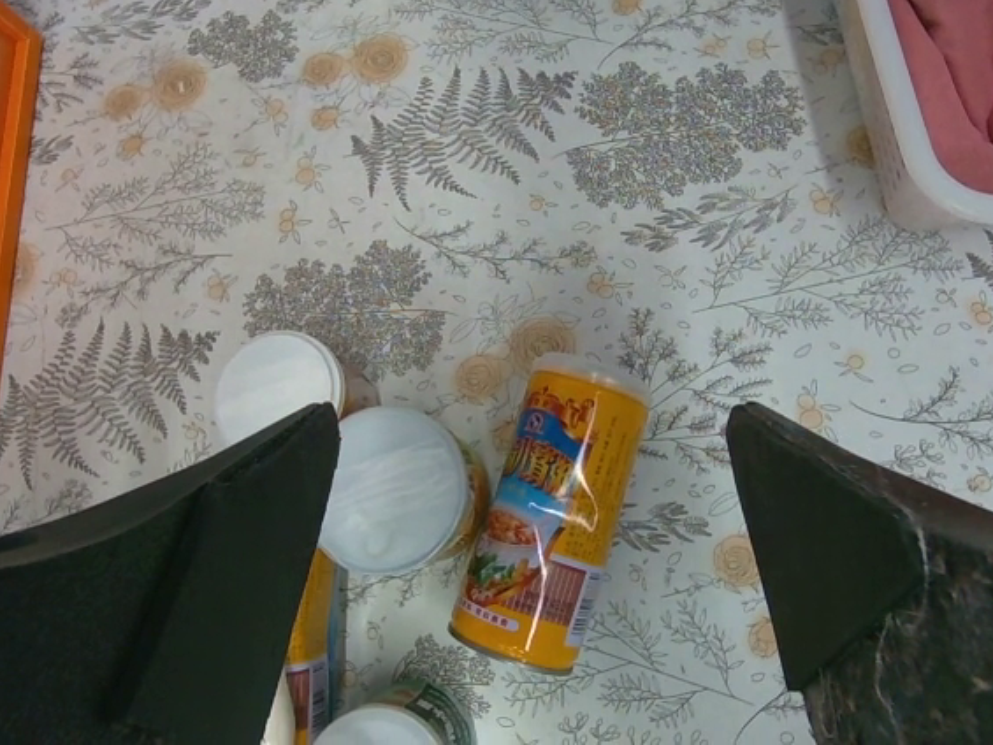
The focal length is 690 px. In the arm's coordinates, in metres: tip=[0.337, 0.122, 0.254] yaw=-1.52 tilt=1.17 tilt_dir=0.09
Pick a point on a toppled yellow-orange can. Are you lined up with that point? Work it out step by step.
Toppled yellow-orange can: pixel (549, 519)
Where the gripper would land if lowered vertically: (579, 482)
Offset right in the picture ≈ -0.015 m
Offset up in the picture ≈ -0.016 m
Picture right, in the arm's axes = (cos(yaw), sin(yaw)) = (cos(-1.52), sin(-1.52)) = (0.051, -0.999)
Picture up, in the arm's axes = (-sin(yaw), cos(yaw)) = (0.999, 0.051)
Move = offset right × picture right + offset up × picture up = -0.015 × (0.051, -0.999) + (-0.016) × (0.999, 0.051) = (-0.017, 0.014) m
New position = tip + move = (0.337, 0.122) + (-0.017, 0.014) = (0.320, 0.136) m
Length of the move = √((-0.017)² + 0.014²) = 0.022 m
Lined up (within 0.02 m)? 0.022 ≥ 0.02, so no
